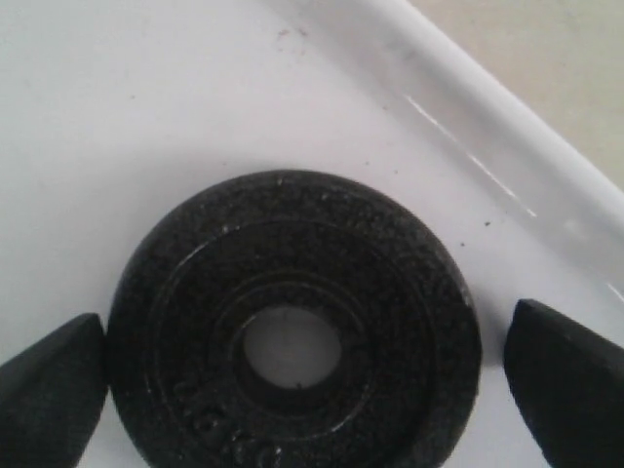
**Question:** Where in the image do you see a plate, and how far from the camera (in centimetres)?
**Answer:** column 391, row 264, 11.5 cm

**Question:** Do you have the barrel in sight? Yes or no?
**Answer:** no

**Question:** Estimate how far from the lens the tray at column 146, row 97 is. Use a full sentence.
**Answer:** The estimated depth of the tray at column 146, row 97 from the camera is 12.5 cm.

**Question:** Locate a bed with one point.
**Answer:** I don't see any bed in this image.

